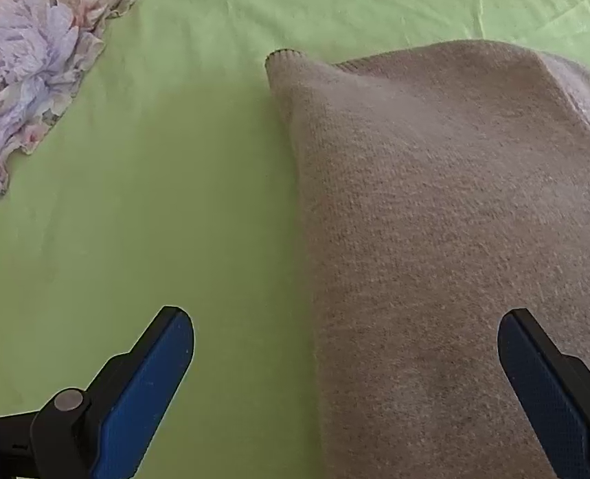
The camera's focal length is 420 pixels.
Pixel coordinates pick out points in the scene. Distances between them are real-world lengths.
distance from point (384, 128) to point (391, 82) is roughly 74 millimetres
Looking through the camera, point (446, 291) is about 160 millimetres away.
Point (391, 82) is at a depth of 265 millimetres.
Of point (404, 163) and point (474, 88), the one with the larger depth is point (474, 88).
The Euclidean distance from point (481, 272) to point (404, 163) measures 64 millimetres.
